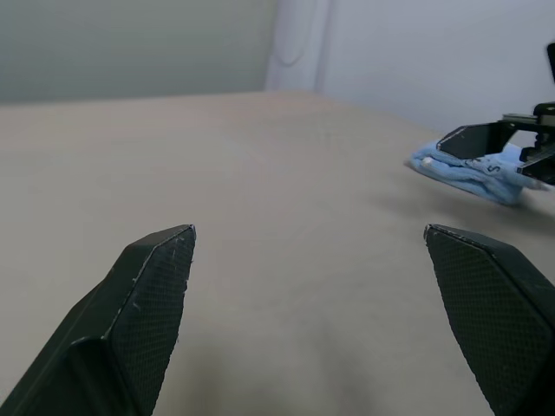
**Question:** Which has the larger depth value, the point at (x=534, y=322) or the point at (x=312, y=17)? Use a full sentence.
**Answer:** Between the point at (x=312, y=17) and the point at (x=534, y=322), the one that lies farther from the camera is the point at (x=312, y=17).

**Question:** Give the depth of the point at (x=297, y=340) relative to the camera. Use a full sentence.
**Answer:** The range from the camera to the point at (x=297, y=340) is 0.204 m.

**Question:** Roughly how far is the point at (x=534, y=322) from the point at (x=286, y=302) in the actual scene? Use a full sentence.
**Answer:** The point at (x=534, y=322) and the point at (x=286, y=302) sit about 0.181 m from each other.

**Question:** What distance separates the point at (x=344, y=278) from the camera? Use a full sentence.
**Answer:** The camera sees the point at (x=344, y=278) at a depth of 0.261 m.

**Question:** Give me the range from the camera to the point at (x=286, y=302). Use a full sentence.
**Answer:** The point at (x=286, y=302) lies at roughly 0.232 m from the camera.

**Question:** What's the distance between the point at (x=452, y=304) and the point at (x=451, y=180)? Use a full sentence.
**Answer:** Measured in 3D, the distance from the point at (x=452, y=304) to the point at (x=451, y=180) is 0.438 m.

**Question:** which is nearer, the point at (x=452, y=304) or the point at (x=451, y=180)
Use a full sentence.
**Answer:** The point at (x=452, y=304) and the point at (x=451, y=180) differ in depth, and the closer of them is the point at (x=452, y=304).

